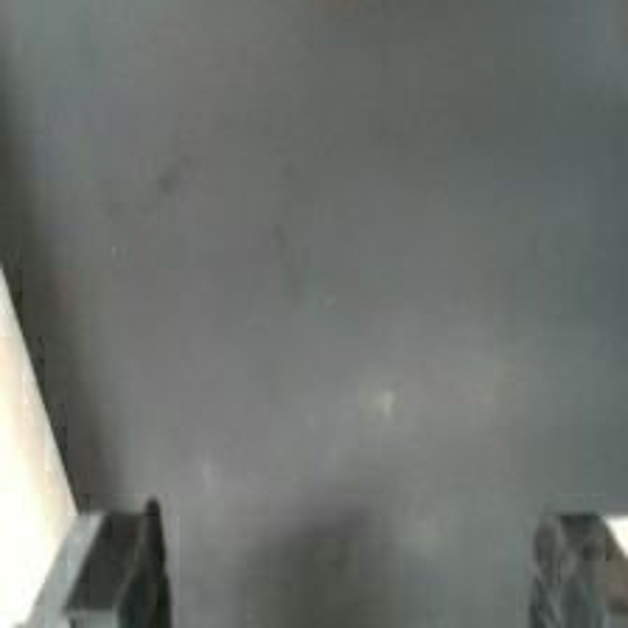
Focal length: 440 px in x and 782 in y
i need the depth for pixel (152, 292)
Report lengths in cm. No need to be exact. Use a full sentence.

From the viewpoint of this photo, pixel (152, 292) is 15 cm away.

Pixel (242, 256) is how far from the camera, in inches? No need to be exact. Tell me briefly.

Measured from the camera, pixel (242, 256) is 6 in away.

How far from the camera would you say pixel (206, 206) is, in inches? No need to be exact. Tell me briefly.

Pixel (206, 206) sits 6 in from the camera.

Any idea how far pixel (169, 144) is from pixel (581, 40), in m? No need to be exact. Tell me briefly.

The 3D distance between pixel (169, 144) and pixel (581, 40) comes to 0.13 m.

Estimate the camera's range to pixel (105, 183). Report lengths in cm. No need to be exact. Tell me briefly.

The distance from the camera to pixel (105, 183) is 14 cm.

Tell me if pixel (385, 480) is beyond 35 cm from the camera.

Nope.

